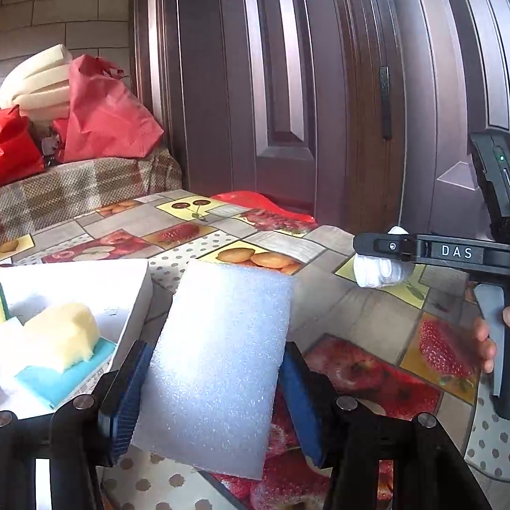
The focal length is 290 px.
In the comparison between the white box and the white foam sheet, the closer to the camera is the white foam sheet.
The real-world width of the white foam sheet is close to 1.9 in.
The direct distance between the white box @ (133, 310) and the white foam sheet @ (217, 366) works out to 5.6 in.
